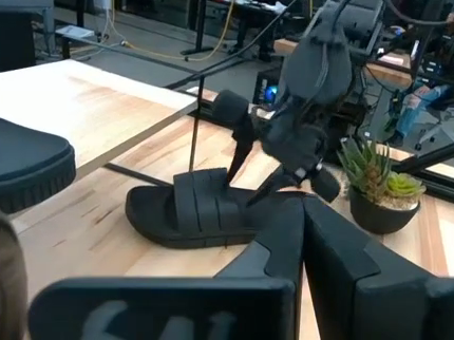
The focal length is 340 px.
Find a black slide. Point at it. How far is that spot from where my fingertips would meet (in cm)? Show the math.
Where the fingertips would meet: pixel (305, 212), depth ~ 11.0 cm
Black slide: pixel (190, 213), depth ~ 40.5 cm
Forward = object depth - fingertip depth = 40.5 - 11.0 = 29.5 cm
Right of the fingertips ~ -10.9 cm
Down from the fingertips ~ 5.3 cm
Straight-line distance = sqrt(forward**2 + right**2 + down**2) = sqrt(29.5**2 + (-10.9)**2 + 5.3**2) = 31.9 cm
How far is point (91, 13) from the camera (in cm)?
463.8
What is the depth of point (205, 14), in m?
4.667
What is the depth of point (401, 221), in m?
0.497
